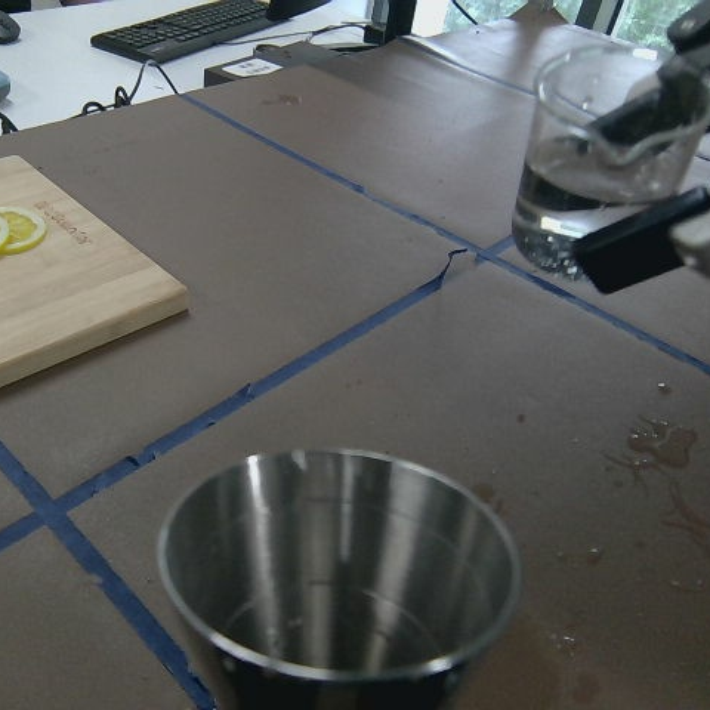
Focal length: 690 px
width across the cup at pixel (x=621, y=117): 4.2cm
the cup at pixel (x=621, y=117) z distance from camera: 18.5cm
